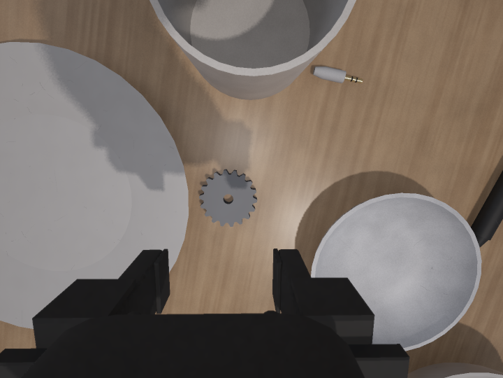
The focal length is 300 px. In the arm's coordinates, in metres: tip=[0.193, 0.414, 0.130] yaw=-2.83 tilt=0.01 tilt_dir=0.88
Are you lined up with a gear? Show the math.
Gear: at (223, 206)
Going straight down, the gripper lands at: (231, 216)
Offset right in the picture ≈ -0.006 m
Offset up in the picture ≈ 0.007 m
Picture right, in the arm's axes = (cos(yaw), sin(yaw)) = (cos(-2.83), sin(-2.83)) = (-0.952, -0.307)
Picture up, in the arm's axes = (-sin(yaw), cos(yaw)) = (0.307, -0.952)
Move = offset right × picture right + offset up × picture up = -0.006 × (-0.952, -0.307) + 0.007 × (0.307, -0.952) = (0.008, -0.005) m
New position = tip + move = (0.193, 0.414) + (0.008, -0.005) = (0.201, 0.409) m
Length of the move = √(0.008² + (-0.005)²) = 0.009 m
Lined up (within 0.02 m)? 0.009 < 0.02, so yes
